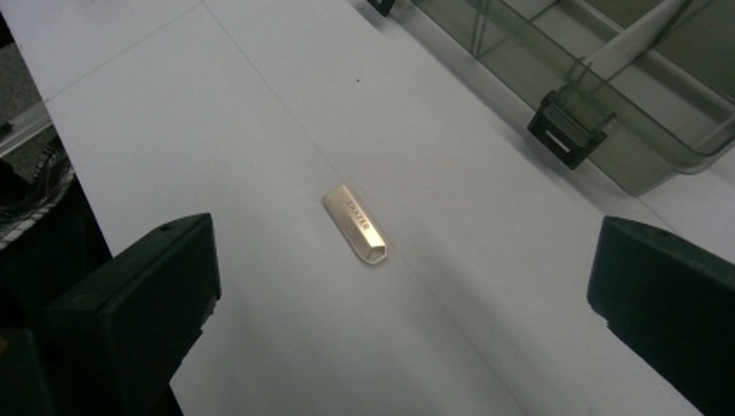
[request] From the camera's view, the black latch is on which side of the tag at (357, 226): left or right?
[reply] right
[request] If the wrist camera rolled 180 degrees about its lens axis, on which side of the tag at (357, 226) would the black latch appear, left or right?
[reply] left
